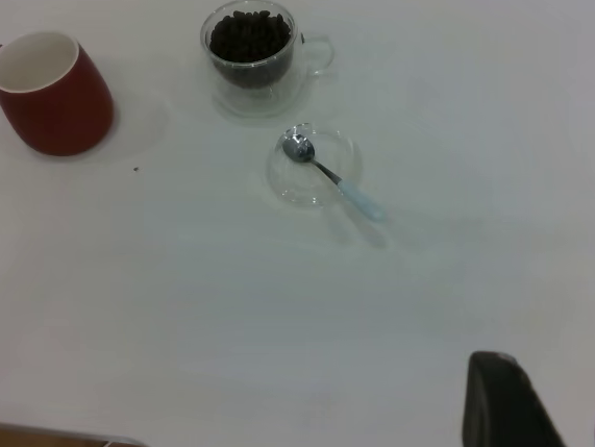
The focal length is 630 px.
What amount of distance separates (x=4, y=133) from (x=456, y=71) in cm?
43.6

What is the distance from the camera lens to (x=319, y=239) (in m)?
0.529

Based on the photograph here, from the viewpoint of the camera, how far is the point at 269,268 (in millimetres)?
518

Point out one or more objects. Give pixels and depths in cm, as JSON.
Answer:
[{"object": "red cup", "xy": [52, 95], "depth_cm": 54.7}]

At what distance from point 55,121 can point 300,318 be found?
0.280m

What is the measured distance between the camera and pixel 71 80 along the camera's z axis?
0.550m

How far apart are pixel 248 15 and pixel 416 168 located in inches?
8.13

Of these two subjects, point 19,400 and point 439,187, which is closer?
point 19,400

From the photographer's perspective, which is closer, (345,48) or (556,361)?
(556,361)

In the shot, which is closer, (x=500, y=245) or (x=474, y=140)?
(x=500, y=245)

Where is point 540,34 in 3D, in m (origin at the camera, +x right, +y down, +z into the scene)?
(0.239, -0.186, 0.627)

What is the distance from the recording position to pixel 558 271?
496mm

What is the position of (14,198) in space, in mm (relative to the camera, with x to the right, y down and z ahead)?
(-252, -22, 574)

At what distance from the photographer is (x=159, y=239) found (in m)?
0.541

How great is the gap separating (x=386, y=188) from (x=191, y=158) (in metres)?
0.179

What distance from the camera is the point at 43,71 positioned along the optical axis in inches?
22.23

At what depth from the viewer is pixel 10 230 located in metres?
0.556

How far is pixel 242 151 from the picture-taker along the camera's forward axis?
0.582 meters
